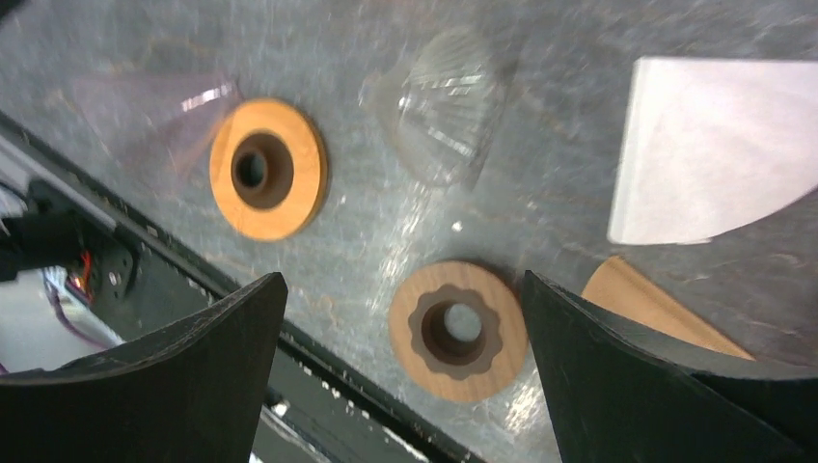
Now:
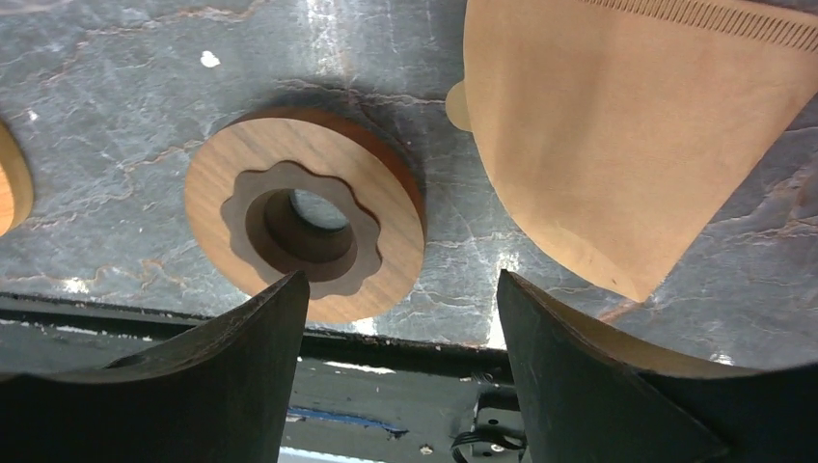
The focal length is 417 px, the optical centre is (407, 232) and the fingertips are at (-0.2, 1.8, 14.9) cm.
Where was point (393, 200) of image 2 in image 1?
[516, 338]
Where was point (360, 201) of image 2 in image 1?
[499, 330]
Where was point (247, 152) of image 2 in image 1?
[458, 277]
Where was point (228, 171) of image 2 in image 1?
[440, 280]
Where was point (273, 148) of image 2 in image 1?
[473, 282]
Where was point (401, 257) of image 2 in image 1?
[501, 372]
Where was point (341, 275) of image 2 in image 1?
[460, 365]
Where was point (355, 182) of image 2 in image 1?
[502, 319]
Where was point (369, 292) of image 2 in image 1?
[468, 385]
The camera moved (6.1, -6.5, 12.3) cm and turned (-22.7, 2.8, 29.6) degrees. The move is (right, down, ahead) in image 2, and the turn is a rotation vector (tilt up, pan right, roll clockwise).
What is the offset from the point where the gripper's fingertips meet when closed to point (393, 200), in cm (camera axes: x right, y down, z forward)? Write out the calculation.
In image 1: (516, 338)
Lens distortion: small
Corrected for the turn = (516, 338) rotated by (22.7, -2.8, -29.6) degrees = (491, 115)
Parallax in x = 491 - 393 = 98 px
Pixels from centre = 491 - 407 = 84 px
Depth = (focal length × move right - pixels from centre × move ahead) / parallax = (417 × 6.1 - 84 × 12.3) / 98 = (2543.7 - 1033.2) / 98 = 1510.5 / 98 = 15.4 cm
Right of the camera = (x - centre x) × depth / focal length = (393 - 407) × 15.4 / 417 = -0.5 cm
Down from the camera = (y - centre y) × depth / focal length = (200 - 232) × 15.4 / 417 = -1.2 cm
Offset = (right, down, depth) - fingertips = (-0.5, -1.2, 15.4) - (-0.2, 1.8, 14.9) = (-0.3, -3.0, 0.5) cm
Between the fingers? no
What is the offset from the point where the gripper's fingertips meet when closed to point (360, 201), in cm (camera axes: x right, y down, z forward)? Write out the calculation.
In image 1: (499, 330)
Lens distortion: small
Corrected for the turn = (499, 330) rotated by (22.7, -2.8, -29.6) degrees = (473, 116)
Parallax in x = 473 - 360 = 113 px
Pixels from centre = 473 - 407 = 66 px
Depth = (focal length × move right - pixels from centre × move ahead) / parallax = (417 × 6.1 - 66 × 12.3) / 113 = (2543.7 - 811.8) / 113 = 1731.9 / 113 = 15.3 cm
Right of the camera = (x - centre x) × depth / focal length = (360 - 407) × 15.3 / 417 = -1.7 cm
Down from the camera = (y - centre y) × depth / focal length = (201 - 232) × 15.3 / 417 = -1.1 cm
Offset = (right, down, depth) - fingertips = (-1.7, -1.1, 15.3) - (-0.2, 1.8, 14.9) = (-1.5, -2.9, 0.4) cm
Between the fingers? no
